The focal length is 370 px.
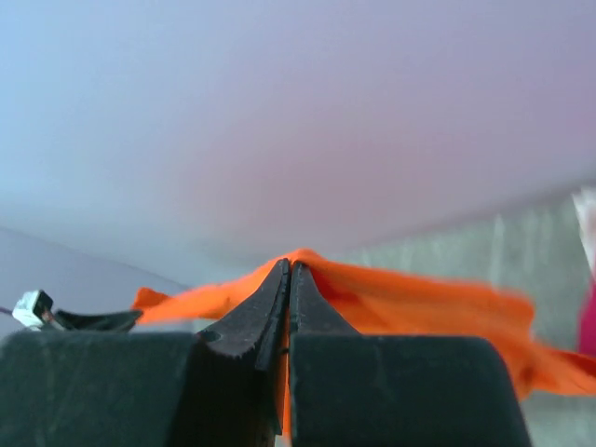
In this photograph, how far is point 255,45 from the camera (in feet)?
1.077

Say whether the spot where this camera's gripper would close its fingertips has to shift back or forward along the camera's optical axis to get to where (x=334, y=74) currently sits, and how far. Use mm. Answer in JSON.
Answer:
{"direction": "forward", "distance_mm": 203}

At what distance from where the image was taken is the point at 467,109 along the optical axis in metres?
0.379

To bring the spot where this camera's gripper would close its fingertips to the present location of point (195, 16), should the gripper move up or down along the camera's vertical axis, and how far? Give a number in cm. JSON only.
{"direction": "up", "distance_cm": 19.3}

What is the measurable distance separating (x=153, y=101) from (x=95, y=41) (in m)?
0.078

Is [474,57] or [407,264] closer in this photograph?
[474,57]

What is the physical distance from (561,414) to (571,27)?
0.412 meters

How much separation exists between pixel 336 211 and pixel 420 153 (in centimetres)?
18.4

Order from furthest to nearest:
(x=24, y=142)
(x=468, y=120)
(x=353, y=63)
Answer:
(x=24, y=142) → (x=468, y=120) → (x=353, y=63)

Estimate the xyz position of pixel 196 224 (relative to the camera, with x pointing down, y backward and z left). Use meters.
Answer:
(0.006, -0.680, 0.203)

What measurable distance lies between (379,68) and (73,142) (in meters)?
0.404

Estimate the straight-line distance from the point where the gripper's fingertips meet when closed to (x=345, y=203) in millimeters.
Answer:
428

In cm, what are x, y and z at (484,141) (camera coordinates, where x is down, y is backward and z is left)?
(-9.3, -42.1, -20.7)

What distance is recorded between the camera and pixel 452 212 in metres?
0.568

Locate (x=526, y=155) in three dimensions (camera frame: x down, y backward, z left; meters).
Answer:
(-0.080, -0.436, -0.265)

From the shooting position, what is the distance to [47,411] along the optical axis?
1.18 inches

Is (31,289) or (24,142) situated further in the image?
(31,289)

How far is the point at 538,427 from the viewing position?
0.431 m

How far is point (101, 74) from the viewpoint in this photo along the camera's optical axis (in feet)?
1.231

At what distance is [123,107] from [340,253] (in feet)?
1.530

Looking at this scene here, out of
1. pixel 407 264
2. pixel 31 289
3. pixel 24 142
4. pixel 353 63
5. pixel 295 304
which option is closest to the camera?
pixel 295 304

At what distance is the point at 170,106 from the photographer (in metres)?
0.409

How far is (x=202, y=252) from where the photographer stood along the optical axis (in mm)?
810

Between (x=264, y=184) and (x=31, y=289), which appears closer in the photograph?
(x=264, y=184)

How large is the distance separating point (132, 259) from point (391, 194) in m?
0.666

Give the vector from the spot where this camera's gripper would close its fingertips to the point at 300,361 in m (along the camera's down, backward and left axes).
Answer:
(-0.006, 0.117, -0.005)

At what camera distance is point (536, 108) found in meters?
0.371
